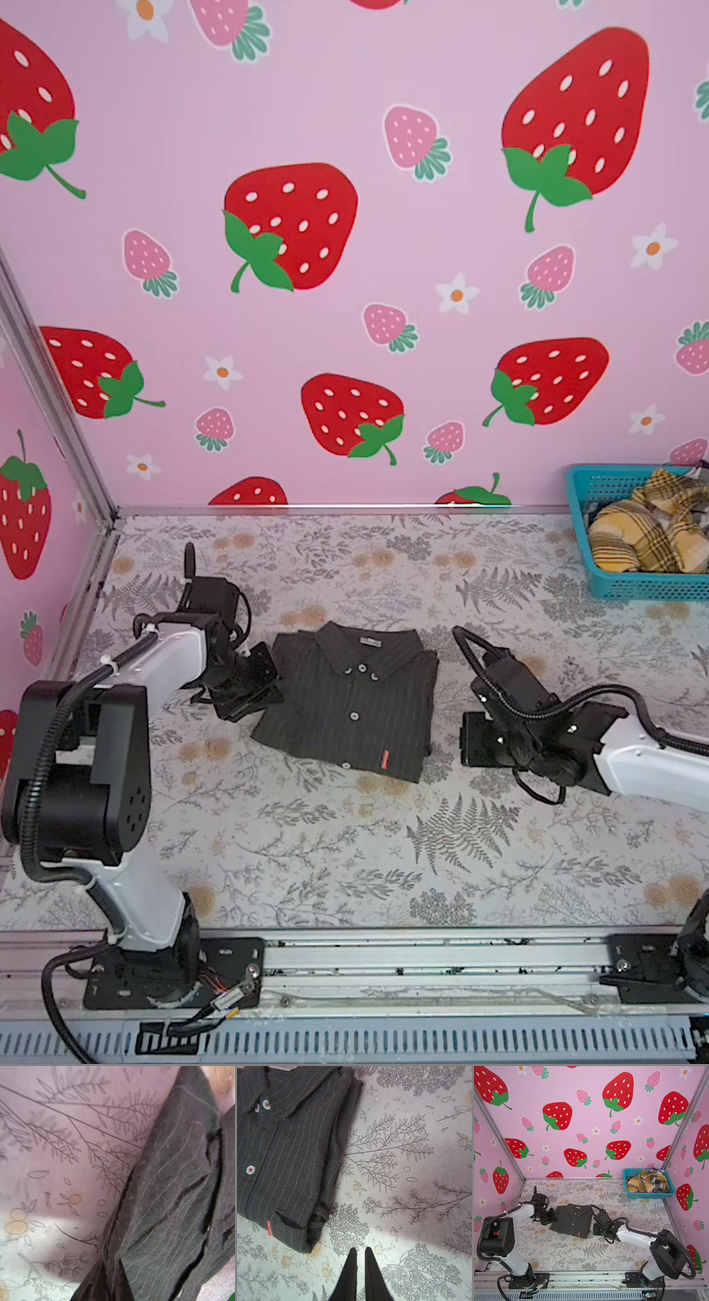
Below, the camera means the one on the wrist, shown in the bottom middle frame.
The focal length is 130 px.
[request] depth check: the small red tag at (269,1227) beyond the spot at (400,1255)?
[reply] Yes
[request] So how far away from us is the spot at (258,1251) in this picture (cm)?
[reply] About 23.9 cm from the camera.
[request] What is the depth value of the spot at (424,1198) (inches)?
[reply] Roughly 5.3 in.
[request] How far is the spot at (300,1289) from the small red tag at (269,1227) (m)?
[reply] Somewhere around 0.100 m.
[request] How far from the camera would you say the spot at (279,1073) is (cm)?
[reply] The depth is 18.1 cm.
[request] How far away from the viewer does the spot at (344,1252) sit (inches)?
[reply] I'd say 6.7 in.
